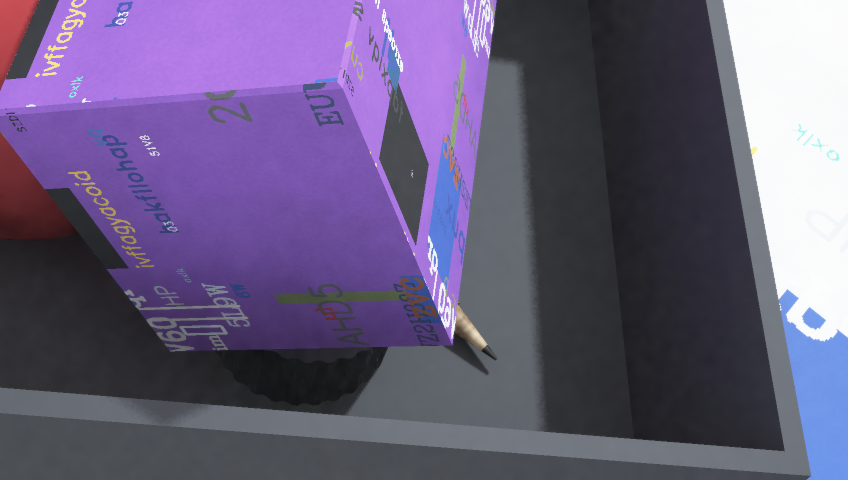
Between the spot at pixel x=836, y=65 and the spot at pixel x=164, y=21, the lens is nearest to the spot at pixel x=164, y=21.
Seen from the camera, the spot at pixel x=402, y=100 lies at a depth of 22.0 cm.
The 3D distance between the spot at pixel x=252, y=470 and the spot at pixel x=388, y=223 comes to 5.3 cm.
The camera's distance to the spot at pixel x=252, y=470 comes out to 22.6 cm.
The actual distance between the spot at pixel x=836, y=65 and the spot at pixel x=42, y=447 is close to 28.9 cm.
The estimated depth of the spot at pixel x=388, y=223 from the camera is 21.6 cm.
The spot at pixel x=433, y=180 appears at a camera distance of 23.9 cm.
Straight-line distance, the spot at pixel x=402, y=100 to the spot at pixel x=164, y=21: 4.4 cm.
